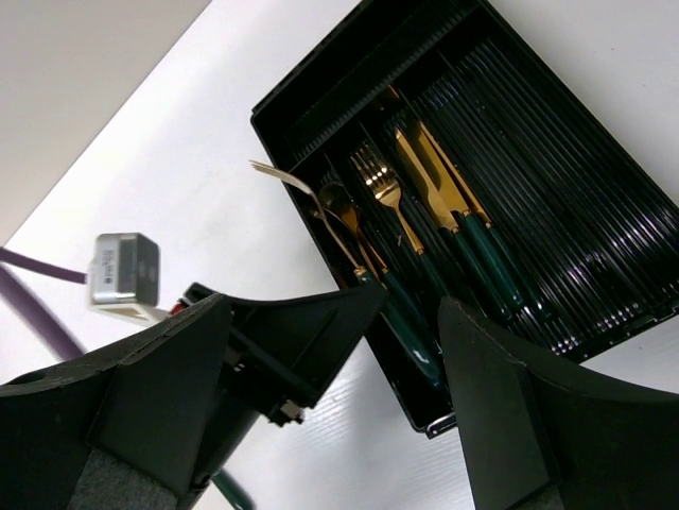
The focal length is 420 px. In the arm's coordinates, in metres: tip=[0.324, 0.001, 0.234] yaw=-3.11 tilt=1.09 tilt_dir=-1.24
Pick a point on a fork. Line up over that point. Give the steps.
Fork: at (378, 175)
Spot straight below the gripper: (476, 308)
Gap right in the image ≈ -0.078 m
Gap up in the image ≈ 0.119 m
Image right, in the arm's axes = (cos(yaw), sin(yaw)) = (cos(-3.11), sin(-3.11)) = (-1.000, -0.032)
Image up, in the arm's axes = (-sin(yaw), cos(yaw)) = (0.032, -1.000)
Move = gap right · image right + gap up · image up = -0.078 · (-1.000, -0.032) + 0.119 · (0.032, -1.000) = (0.082, -0.117) m
New position = tip + move = (0.324, 0.001) + (0.082, -0.117) = (0.406, -0.116) m
Distance to move = √(0.082² + (-0.117)²) = 0.143 m
Lined up already (within 0.02 m)? 0.143 ≥ 0.02, so no
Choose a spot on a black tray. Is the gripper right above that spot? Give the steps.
Black tray: at (580, 215)
Spot straight below the gripper: (476, 308)
Gap right in the image ≈ 0.078 m
Gap up in the image ≈ 0.067 m
Image right, in the arm's axes = (cos(yaw), sin(yaw)) = (cos(-3.11), sin(-3.11)) = (-1.000, -0.032)
Image up, in the arm's axes = (-sin(yaw), cos(yaw)) = (0.032, -1.000)
Move = gap right · image right + gap up · image up = 0.078 · (-1.000, -0.032) + 0.067 · (0.032, -1.000) = (-0.076, -0.069) m
New position = tip + move = (0.324, 0.001) + (-0.076, -0.069) = (0.248, -0.068) m
Distance to move = √((-0.076)² + (-0.069)²) = 0.103 m
Lined up (within 0.02 m)? 0.103 ≥ 0.02, so no
